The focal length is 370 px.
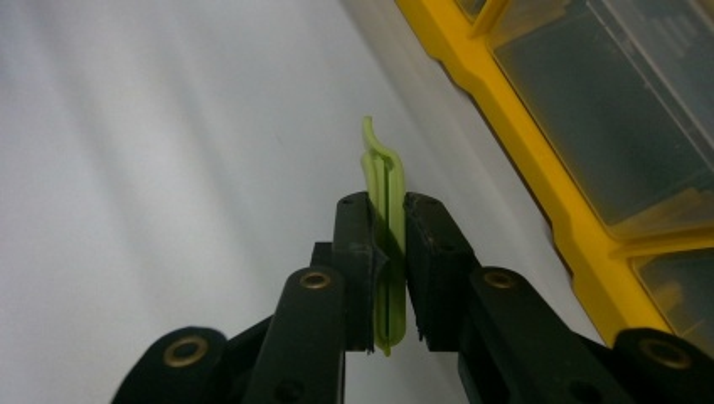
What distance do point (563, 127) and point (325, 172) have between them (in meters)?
0.11

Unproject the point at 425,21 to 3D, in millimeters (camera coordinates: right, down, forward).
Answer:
(36, -96, 193)

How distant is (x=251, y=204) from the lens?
0.583 ft

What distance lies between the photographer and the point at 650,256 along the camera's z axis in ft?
0.47

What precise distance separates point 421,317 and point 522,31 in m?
0.14

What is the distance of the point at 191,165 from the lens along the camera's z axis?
180 millimetres

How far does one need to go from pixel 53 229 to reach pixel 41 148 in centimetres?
4.2

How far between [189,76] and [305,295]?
17.2 centimetres

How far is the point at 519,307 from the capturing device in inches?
2.45

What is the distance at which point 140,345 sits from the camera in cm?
15.8

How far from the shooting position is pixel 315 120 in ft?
0.63

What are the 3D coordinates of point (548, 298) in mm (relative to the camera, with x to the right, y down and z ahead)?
(93, 47, 176)

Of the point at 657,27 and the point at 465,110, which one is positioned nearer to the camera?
the point at 657,27

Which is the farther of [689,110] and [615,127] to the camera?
[615,127]

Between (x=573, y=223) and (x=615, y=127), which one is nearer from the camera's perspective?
(x=615, y=127)

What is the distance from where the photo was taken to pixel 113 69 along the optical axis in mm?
191

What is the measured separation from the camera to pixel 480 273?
7.2 centimetres

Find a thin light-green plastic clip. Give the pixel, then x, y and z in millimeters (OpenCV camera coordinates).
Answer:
(384, 169), at (7, -8, 86)
